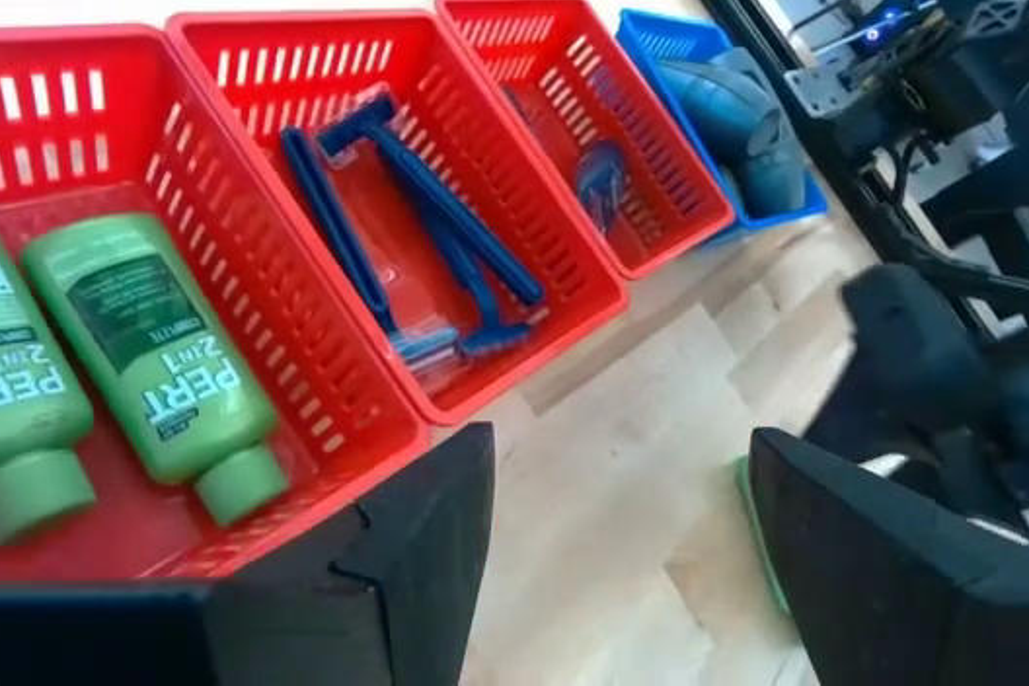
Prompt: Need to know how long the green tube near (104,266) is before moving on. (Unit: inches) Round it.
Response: The estimate for the length of the green tube near (104,266) is 4 inches.

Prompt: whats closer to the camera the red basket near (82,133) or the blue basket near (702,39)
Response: Of the red basket near (82,133) and the blue basket near (702,39), the camera is closer to the red basket.

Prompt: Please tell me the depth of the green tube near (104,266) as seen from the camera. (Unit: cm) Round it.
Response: Looking through the camera, the green tube near (104,266) is about 18 centimeters away.

